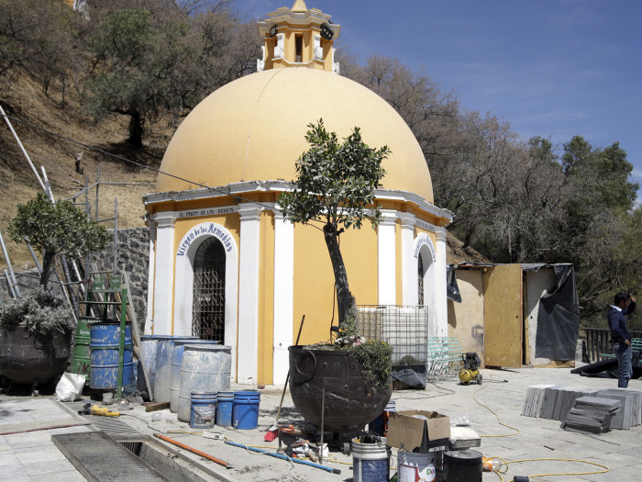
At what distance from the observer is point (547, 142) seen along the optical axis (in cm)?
3460

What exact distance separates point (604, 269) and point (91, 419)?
21412mm

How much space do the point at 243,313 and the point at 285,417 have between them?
4.07 m

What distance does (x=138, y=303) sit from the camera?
705 inches

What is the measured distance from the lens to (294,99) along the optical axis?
13.8 metres

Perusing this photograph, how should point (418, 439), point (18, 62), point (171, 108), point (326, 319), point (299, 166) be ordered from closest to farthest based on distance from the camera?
point (418, 439), point (299, 166), point (326, 319), point (18, 62), point (171, 108)

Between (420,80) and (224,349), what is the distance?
85.1ft

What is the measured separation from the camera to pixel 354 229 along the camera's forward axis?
13194 mm

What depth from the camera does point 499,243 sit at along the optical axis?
91.9 ft

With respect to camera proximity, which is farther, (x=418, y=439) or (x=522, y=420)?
(x=522, y=420)

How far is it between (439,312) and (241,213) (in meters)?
5.29

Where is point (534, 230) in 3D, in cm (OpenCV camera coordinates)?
(922, -44, 2709)

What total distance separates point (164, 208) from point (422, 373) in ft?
21.3

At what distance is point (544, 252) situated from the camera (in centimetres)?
2777

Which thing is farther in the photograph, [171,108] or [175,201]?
[171,108]

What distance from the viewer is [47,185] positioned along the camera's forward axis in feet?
56.5

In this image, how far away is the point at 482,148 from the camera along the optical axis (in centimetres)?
3129

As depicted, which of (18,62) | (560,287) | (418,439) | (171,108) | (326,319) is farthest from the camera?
(171,108)

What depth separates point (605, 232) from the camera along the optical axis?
979 inches

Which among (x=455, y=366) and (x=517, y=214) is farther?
(x=517, y=214)

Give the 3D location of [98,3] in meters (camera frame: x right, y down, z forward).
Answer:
(-13.69, -14.70, 40.70)

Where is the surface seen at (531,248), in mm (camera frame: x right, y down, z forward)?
(9256, 322, 27569)

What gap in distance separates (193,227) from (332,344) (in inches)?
278
